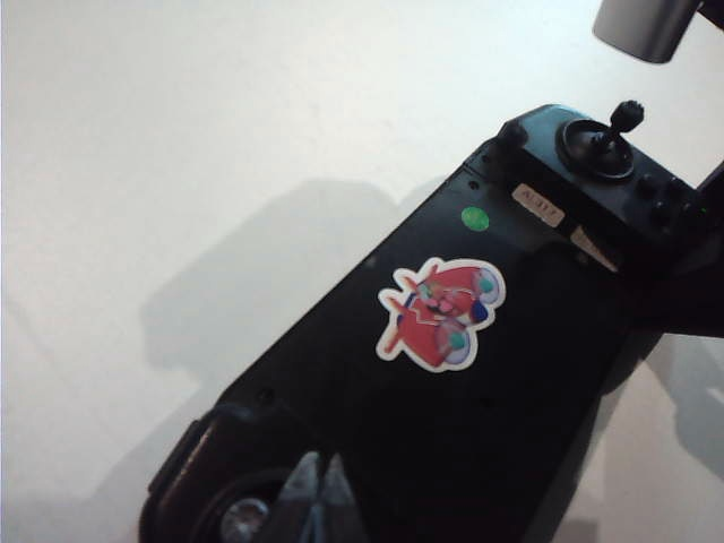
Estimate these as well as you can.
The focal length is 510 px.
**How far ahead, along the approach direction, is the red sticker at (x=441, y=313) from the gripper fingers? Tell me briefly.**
Roughly 6.5 centimeters.

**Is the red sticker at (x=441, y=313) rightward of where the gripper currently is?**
yes

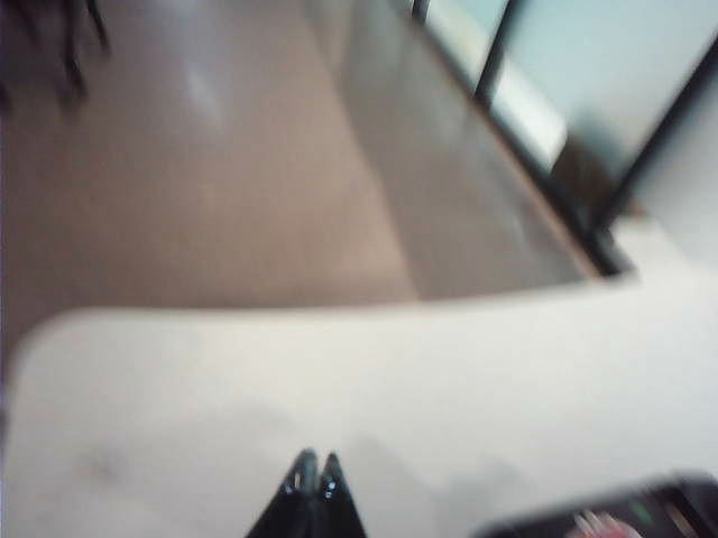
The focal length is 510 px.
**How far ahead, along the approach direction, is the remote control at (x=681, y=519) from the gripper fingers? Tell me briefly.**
Roughly 15.9 centimeters.

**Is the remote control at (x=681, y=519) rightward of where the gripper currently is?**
yes

